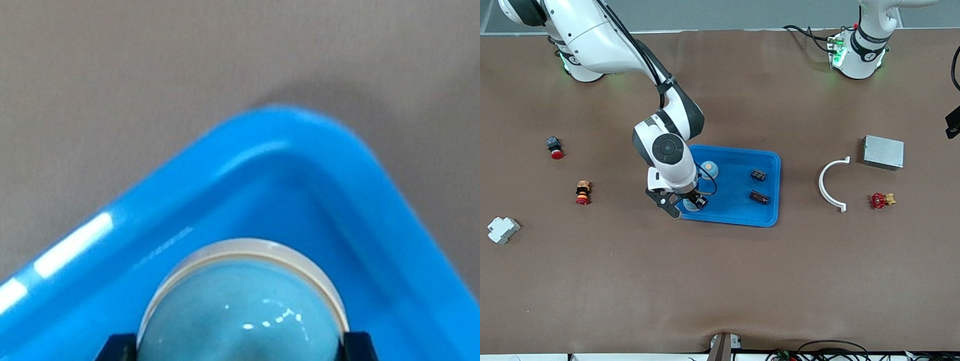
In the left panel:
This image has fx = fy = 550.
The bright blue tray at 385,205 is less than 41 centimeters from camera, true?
yes
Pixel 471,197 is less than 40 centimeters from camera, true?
yes
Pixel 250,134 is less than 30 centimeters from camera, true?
yes
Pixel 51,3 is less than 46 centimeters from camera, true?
yes
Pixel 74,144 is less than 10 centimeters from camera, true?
no
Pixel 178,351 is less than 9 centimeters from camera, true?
no
